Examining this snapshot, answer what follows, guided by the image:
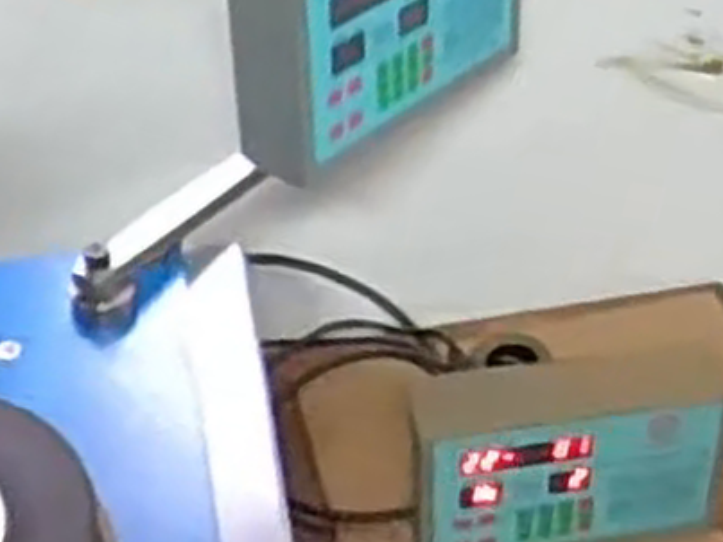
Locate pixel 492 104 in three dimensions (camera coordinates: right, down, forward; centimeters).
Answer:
(10.3, -13.1, 111.9)

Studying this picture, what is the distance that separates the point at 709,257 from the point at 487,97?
0.891ft

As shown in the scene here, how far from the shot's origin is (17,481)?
579 millimetres

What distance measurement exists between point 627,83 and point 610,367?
0.229 metres

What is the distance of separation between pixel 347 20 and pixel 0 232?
0.379 meters

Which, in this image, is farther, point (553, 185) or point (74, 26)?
point (553, 185)

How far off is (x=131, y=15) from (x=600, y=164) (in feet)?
1.262

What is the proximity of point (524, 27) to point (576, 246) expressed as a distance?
0.203 metres

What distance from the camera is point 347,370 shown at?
3.764ft

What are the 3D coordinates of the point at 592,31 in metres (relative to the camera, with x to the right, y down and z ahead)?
(0.179, -0.186, 1.085)

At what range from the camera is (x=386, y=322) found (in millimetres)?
1210

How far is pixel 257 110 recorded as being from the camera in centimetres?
90.4

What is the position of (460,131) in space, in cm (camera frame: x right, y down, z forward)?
(7.8, -11.0, 112.5)

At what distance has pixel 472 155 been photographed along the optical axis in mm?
1131

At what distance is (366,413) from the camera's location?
1.132 m

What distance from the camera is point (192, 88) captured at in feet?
3.488

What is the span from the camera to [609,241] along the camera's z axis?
1.193 meters

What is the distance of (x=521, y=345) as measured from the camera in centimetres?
113.3

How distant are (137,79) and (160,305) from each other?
0.689 feet
